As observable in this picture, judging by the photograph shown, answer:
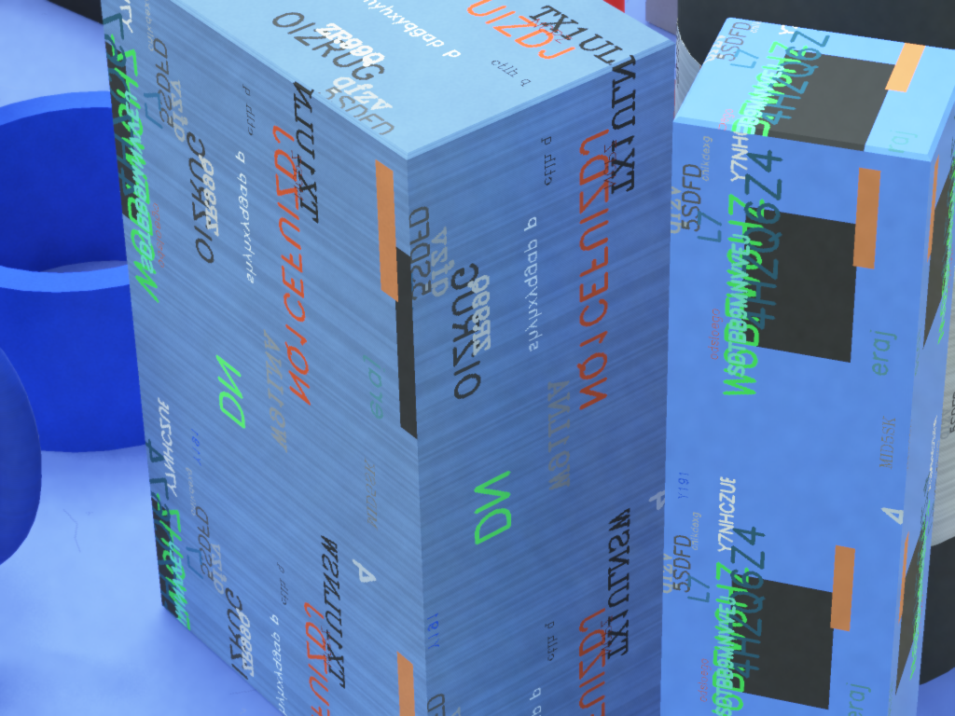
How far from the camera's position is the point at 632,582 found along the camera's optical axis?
2.172ft

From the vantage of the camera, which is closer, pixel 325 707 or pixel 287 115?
pixel 287 115

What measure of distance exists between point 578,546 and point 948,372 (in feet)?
0.277

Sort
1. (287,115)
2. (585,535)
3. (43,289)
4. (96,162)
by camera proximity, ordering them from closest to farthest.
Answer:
(287,115)
(585,535)
(43,289)
(96,162)

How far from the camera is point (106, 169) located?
825mm

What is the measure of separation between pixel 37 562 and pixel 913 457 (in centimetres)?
25.2

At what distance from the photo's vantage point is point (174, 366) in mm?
670

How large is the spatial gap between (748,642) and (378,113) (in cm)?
12.4

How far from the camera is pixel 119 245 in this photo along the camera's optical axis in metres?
0.839

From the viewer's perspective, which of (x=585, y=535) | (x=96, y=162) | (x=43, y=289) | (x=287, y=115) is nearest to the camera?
(x=287, y=115)

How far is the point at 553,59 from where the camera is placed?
586mm

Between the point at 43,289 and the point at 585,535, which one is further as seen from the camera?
the point at 43,289

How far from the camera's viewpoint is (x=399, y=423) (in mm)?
600

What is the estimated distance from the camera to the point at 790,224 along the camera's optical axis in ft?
1.774

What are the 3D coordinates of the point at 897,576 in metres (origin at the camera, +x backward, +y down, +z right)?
(-0.578, 0.040, 0.077)

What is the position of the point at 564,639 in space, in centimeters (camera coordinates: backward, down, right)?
(-65.6, 5.9, 1.8)

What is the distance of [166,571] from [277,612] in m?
0.048

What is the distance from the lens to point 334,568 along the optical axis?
646 millimetres

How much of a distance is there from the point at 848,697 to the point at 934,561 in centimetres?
8.8

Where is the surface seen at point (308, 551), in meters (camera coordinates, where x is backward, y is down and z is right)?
(-0.653, 0.040, -0.035)

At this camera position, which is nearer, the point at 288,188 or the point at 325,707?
the point at 288,188

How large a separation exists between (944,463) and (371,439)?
130 mm

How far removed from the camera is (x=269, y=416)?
25.32 inches
